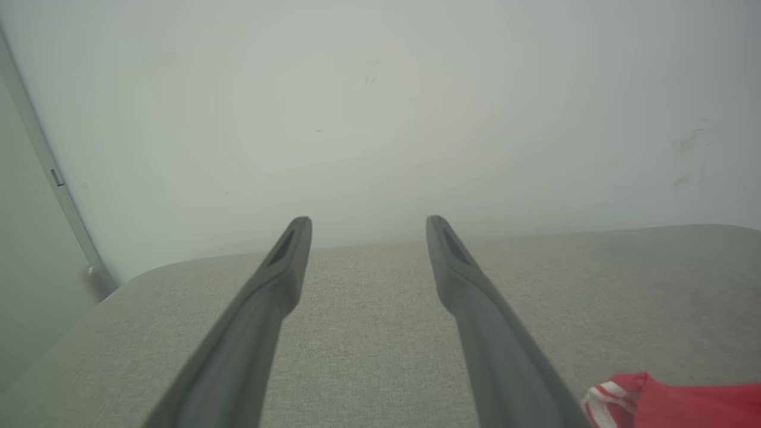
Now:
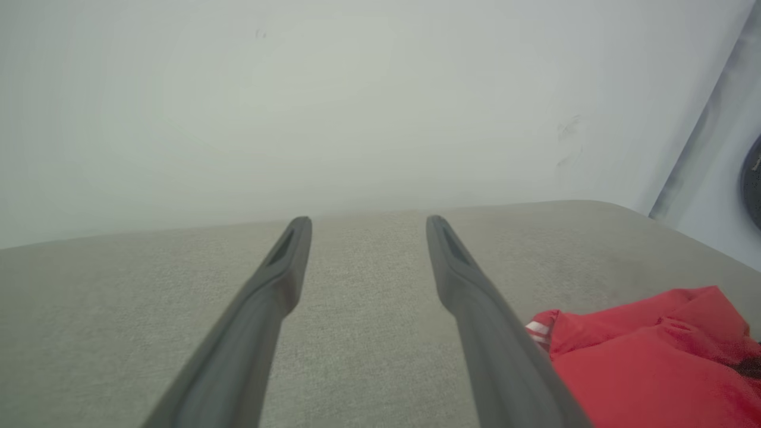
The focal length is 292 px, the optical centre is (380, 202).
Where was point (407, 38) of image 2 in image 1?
[504, 68]
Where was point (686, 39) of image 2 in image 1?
out of view
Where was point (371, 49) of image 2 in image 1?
[469, 83]
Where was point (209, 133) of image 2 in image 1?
[325, 167]
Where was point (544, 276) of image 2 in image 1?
[679, 310]
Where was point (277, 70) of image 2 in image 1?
[384, 109]
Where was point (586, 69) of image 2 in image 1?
[704, 80]
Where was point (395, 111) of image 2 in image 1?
[491, 138]
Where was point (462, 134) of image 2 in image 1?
[563, 156]
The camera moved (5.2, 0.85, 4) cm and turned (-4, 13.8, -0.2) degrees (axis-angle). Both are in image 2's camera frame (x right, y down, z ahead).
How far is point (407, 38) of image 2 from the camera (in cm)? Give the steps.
Match in image 1: (504, 68)
Lens distortion: small
With the camera's turn undone = (504, 68) rotated by (4, -13.8, 0.2) degrees = (431, 53)
Disparity in x = 431 − 407 = 24 px
Pixels from centre = 431 − 380 = 51 px
Depth = (focal length × move right − pixels from centre × move ahead) ÷ disparity = (292 × 5.2 − 51 × 4) ÷ 24 = (1518.4 − 204) ÷ 24 = 1314.4 ÷ 24 = 54.8 cm
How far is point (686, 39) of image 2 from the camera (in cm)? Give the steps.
Match in image 1: out of view, so can't triangulate
Depth ≈ 70.7 cm
